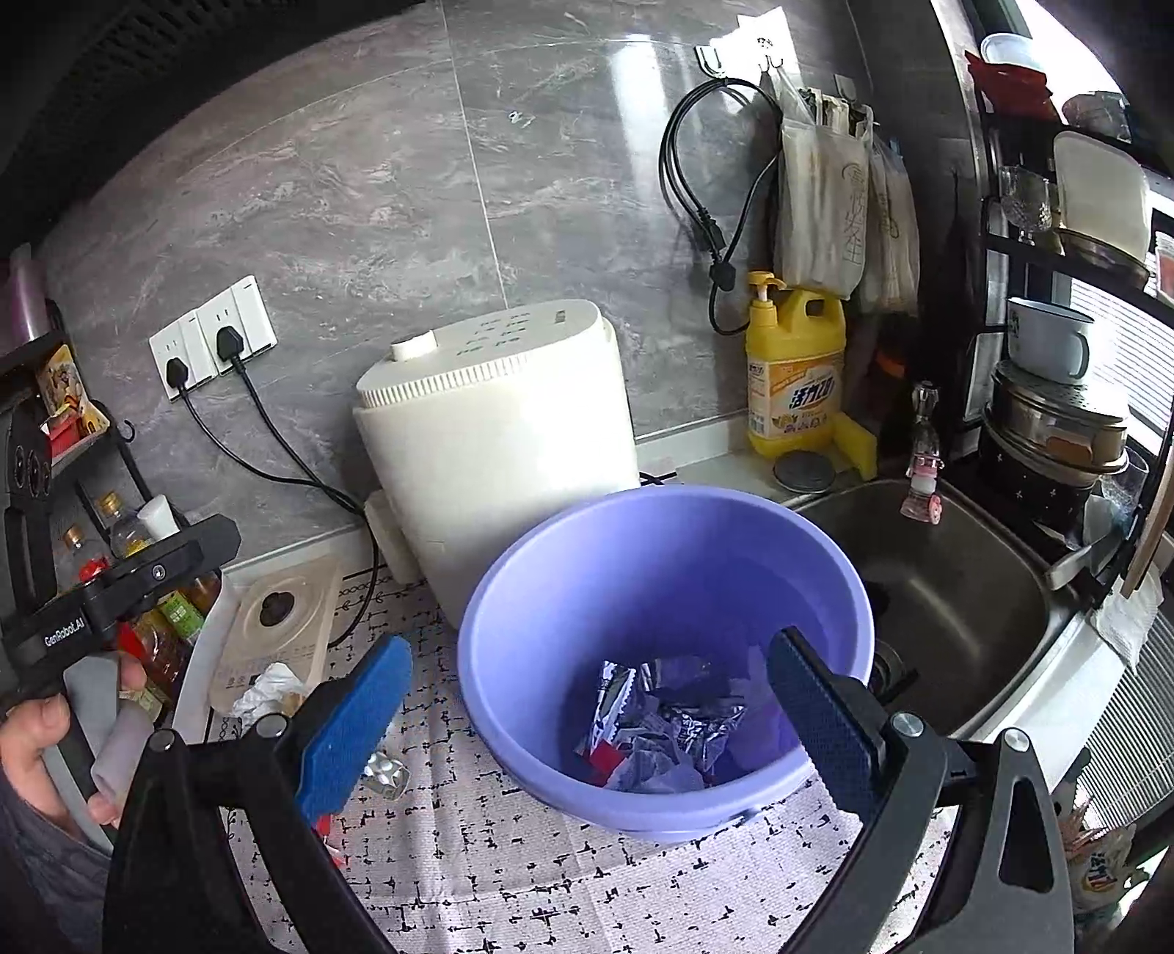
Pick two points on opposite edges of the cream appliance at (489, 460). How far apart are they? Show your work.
Physical size ≈ 18.8 cm
Opposite edges: (387, 499), (628, 408)
Size in pixels = √((628 - 387)² + (499 - 408)²) = 258 px
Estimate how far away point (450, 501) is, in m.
0.299
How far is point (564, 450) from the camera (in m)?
0.290
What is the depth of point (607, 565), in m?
0.286
